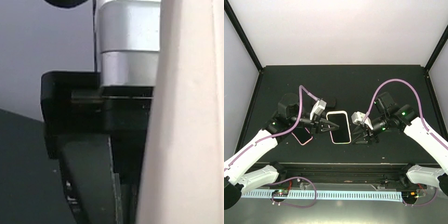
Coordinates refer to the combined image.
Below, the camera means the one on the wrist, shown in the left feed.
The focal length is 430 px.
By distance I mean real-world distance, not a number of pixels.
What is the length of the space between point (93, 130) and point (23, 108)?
0.635 metres

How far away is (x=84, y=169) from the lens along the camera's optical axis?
169 mm

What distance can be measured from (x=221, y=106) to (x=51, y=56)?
27.07 inches

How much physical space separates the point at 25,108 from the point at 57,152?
632 mm

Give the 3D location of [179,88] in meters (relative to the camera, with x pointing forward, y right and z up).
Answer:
(0.076, 0.012, 0.004)

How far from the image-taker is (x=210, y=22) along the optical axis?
0.087 meters

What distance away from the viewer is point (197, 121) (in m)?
0.071

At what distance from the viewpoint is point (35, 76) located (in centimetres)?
76.3

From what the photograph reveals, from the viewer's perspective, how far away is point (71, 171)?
169mm

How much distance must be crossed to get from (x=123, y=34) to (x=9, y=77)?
62.9cm

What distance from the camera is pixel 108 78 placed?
17.0cm

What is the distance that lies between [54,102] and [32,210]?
0.397m

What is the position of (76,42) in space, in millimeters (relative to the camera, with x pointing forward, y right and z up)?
(729, -54, 110)

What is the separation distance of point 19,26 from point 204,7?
0.663 m

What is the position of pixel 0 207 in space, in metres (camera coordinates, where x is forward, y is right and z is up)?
(0.537, -0.132, -0.116)

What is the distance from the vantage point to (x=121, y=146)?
18.2 centimetres

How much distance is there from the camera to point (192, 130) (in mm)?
70

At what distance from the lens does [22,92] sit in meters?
0.779
